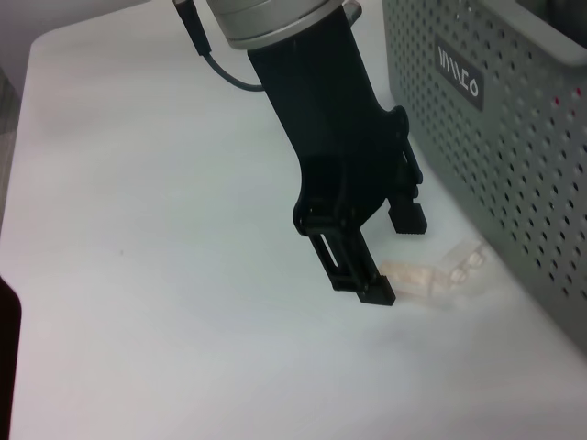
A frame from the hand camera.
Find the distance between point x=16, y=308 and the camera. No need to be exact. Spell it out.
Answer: sixteen inches
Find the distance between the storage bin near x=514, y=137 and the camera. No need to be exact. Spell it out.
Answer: ten inches
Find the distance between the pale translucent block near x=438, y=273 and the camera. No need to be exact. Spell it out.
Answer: thirteen inches
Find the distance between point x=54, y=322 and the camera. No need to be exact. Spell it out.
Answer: fourteen inches
